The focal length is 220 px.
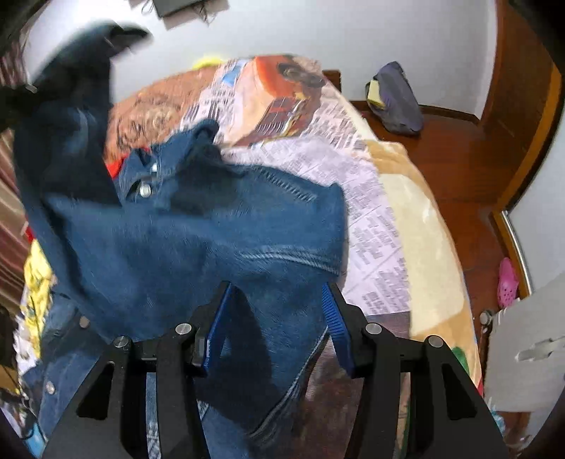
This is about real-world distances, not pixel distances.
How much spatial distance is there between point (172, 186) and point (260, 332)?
0.713ft

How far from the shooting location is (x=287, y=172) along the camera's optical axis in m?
0.236

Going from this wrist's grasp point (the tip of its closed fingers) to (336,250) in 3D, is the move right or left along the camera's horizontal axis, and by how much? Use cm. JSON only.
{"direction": "right", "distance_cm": 4.4}

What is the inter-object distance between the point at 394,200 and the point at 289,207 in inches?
4.60

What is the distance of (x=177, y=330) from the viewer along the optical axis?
7.2 cm

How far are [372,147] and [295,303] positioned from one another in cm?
25.3

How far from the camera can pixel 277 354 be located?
12.5 centimetres

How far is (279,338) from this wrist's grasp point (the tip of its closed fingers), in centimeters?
3.1

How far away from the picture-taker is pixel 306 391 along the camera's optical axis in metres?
0.122

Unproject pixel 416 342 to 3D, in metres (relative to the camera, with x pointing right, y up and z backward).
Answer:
(0.057, -0.044, -0.066)

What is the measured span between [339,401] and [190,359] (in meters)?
0.114

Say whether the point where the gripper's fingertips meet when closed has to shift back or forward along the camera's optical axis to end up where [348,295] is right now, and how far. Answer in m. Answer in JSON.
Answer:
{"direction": "forward", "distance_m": 0.027}

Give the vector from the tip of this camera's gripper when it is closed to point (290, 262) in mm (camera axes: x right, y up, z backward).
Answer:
(9, 18, -12)

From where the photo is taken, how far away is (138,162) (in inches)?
11.53

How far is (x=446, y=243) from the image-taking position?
0.192 meters

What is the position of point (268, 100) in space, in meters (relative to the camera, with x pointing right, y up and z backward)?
(-0.017, 0.307, -0.437)

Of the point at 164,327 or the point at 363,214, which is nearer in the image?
the point at 164,327

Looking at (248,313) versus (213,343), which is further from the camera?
(248,313)

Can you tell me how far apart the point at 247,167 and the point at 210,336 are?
208 millimetres

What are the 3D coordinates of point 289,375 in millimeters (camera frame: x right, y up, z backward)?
(9, -91, -119)

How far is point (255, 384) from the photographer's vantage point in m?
0.115

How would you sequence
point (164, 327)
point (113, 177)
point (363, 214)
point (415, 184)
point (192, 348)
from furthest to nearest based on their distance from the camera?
1. point (113, 177)
2. point (415, 184)
3. point (363, 214)
4. point (164, 327)
5. point (192, 348)

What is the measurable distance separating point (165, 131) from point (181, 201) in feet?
1.138

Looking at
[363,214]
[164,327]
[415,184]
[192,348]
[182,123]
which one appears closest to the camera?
[192,348]

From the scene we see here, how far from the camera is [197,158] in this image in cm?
25.1

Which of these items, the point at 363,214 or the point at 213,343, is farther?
the point at 363,214

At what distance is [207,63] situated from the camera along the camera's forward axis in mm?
1011
